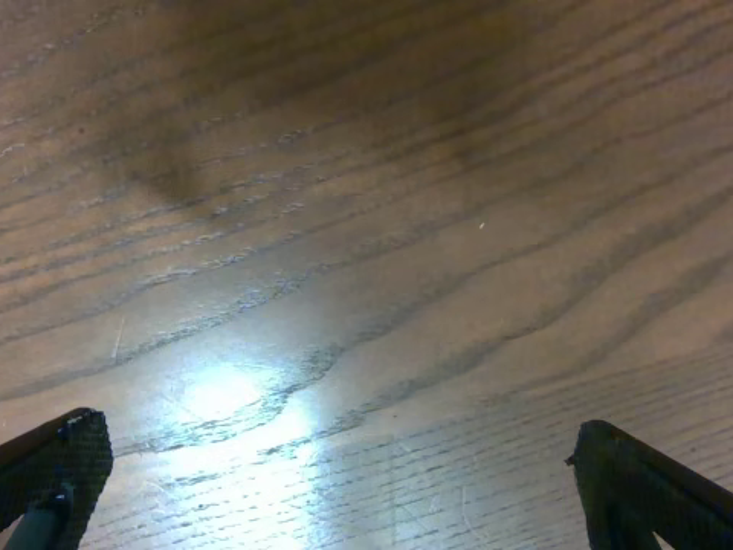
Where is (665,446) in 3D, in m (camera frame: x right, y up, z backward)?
(0.103, -0.060, -0.177)

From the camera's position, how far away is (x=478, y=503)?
17.6 cm

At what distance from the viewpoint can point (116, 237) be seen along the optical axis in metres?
0.142

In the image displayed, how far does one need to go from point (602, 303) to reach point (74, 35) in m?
0.173

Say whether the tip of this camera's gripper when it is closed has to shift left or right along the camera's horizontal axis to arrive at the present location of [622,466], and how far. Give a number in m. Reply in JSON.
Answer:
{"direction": "right", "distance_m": 0.048}

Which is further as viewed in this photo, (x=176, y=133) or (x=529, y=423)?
(x=529, y=423)

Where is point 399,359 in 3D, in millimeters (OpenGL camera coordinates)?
(10, -27, -159)

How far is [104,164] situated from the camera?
0.136 m

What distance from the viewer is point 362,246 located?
0.149 metres

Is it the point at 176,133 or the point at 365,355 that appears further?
the point at 365,355

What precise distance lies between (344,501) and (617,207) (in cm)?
13.0

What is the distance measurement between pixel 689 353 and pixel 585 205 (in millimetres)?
64

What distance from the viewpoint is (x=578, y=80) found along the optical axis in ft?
0.467

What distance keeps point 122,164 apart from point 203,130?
0.025 meters

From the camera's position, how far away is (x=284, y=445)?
163 mm

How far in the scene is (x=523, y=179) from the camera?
0.148 meters

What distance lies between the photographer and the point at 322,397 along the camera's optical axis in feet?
0.526

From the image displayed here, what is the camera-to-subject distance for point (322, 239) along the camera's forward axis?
0.147 m

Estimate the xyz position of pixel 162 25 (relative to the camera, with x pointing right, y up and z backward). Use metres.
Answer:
(-0.055, 0.067, -0.129)

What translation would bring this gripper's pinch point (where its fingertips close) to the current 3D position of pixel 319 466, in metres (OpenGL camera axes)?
(-0.010, -0.030, -0.072)

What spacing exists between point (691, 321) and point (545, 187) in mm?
68

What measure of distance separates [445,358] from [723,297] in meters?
0.091

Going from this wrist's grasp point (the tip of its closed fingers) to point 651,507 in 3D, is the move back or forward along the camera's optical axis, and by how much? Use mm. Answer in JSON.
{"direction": "back", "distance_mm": 18}

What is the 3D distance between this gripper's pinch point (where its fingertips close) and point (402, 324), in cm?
6.7
